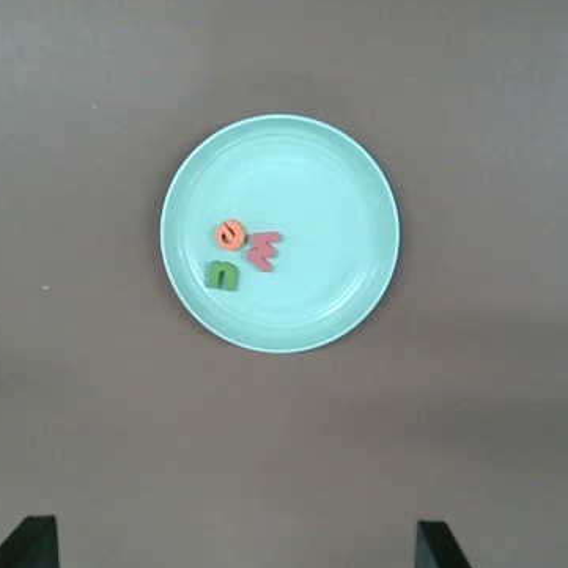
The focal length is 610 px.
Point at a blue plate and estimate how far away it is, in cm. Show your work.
Location: (287, 175)
Opposite edges: (161, 233), (398, 233)
Size in the image = 398 - 161 = 237 px
Physical size: about 19.8 cm
Depth = focal length * physical size / size in the image = 610 * 19.8 / 237 = 51.0 cm
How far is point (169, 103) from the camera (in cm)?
50.5
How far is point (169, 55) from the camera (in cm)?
49.6
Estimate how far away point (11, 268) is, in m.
0.539
